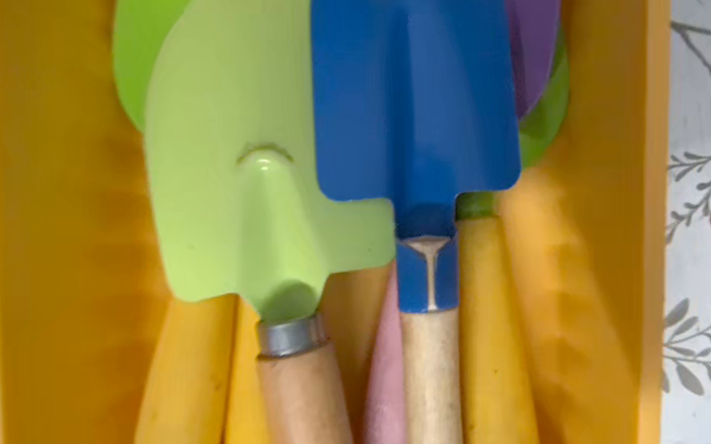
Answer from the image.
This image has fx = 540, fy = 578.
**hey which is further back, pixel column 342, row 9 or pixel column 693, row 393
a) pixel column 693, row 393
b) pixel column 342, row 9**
a) pixel column 693, row 393

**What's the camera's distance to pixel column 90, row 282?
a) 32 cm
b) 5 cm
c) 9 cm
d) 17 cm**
d) 17 cm

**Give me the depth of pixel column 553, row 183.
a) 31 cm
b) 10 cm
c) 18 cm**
c) 18 cm

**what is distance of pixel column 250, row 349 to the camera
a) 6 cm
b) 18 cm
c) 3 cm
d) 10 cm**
b) 18 cm

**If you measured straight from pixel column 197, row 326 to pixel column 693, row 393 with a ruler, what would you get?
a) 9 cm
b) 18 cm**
b) 18 cm

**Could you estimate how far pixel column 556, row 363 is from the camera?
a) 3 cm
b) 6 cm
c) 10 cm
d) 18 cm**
d) 18 cm

